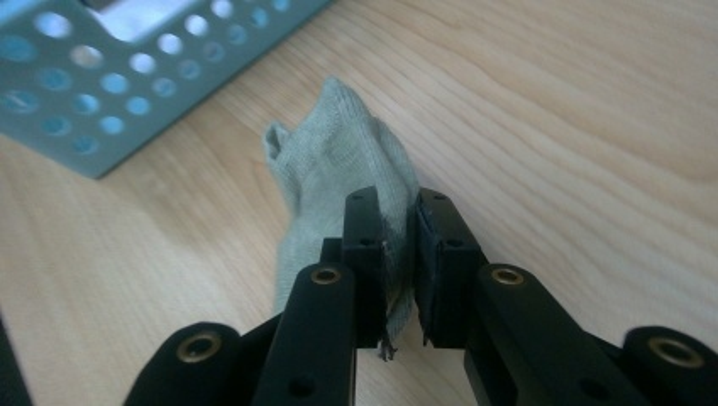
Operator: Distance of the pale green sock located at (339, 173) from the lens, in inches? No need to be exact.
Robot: 5 inches
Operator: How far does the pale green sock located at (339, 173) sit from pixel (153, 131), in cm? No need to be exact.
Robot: 12 centimeters
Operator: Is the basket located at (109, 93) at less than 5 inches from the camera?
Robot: No
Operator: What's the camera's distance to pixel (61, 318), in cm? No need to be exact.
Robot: 16 centimeters
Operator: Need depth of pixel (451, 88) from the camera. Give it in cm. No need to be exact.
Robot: 18 centimeters
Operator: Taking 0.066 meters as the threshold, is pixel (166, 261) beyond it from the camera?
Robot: Yes
